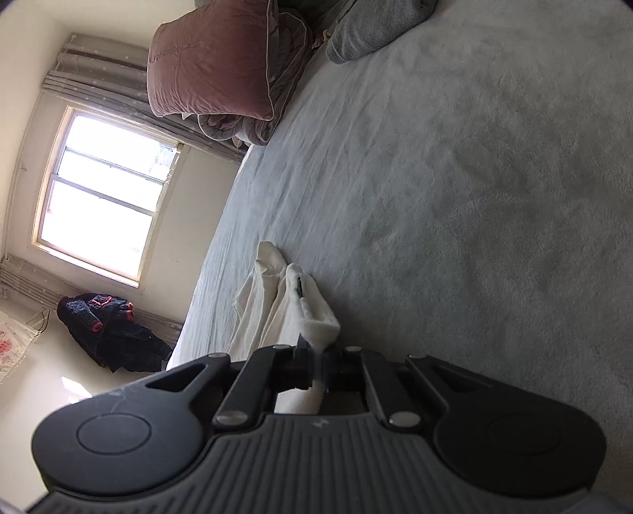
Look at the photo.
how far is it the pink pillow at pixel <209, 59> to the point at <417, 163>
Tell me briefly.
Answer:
roughly 699 mm
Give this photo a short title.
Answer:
Gripper at a white cloth
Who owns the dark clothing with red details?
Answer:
Can't tell from the photo.
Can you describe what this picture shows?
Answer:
A black gripper is at a white cloth on a grey bed-like surface, with a pinkish pillow, dark clothing and a bright window in the background.
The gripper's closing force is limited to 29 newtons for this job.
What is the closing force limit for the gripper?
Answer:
29 newtons
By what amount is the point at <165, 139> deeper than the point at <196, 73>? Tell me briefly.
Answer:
The point at <165, 139> is 1496 mm farther back.
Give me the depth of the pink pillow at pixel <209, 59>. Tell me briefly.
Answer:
I'd estimate 579 mm.
